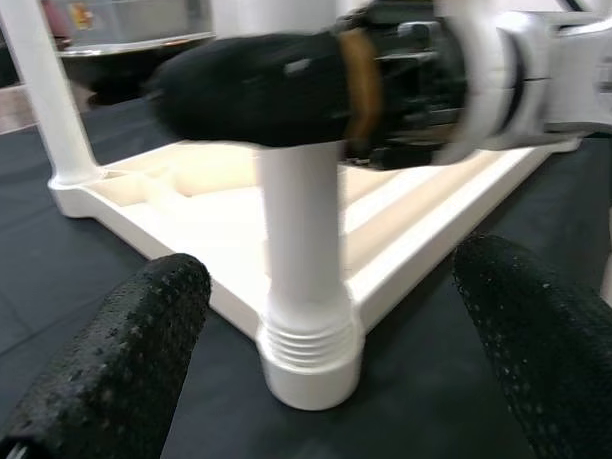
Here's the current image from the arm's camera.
the spot at pixel [294, 235] distance from viewpoint (inches) = 6.3
3D dist the spot at pixel [294, 235] to the spot at pixel [514, 72] (inches) = 4.2
true distance the spot at pixel [488, 352] to the spot at pixel [21, 320] (inches) = 11.7
line length the spot at pixel [444, 447] to the spot at pixel [524, 58] (inches) = 6.7
more remote of the spot at pixel [444, 447] and the spot at pixel [514, 72] = spot at pixel [444, 447]
the spot at pixel [488, 352]/the spot at pixel [36, 19] farther from lens = spot at pixel [36, 19]
sensor-to-spot at pixel [21, 320] distance (inches) = 10.7
depth at the spot at pixel [524, 58] (inches) = 6.2
